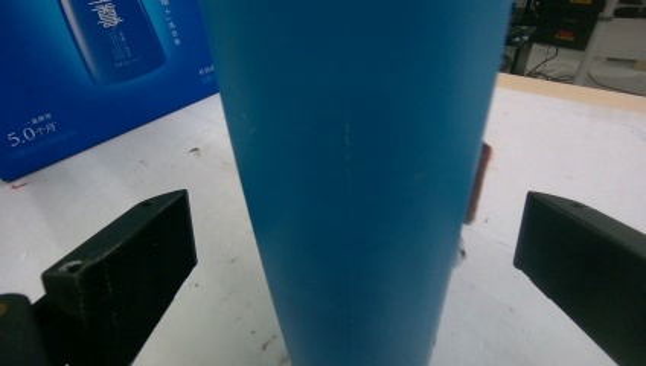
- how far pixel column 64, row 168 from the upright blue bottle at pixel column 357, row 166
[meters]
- About 0.319 meters.
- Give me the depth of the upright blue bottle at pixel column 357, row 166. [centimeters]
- About 4.4 centimeters.
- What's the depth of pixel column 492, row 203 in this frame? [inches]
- About 8.0 inches.
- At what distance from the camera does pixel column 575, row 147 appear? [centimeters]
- About 24.1 centimeters.
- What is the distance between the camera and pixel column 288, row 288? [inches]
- About 2.6 inches.
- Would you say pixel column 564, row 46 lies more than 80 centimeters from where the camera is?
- Yes.
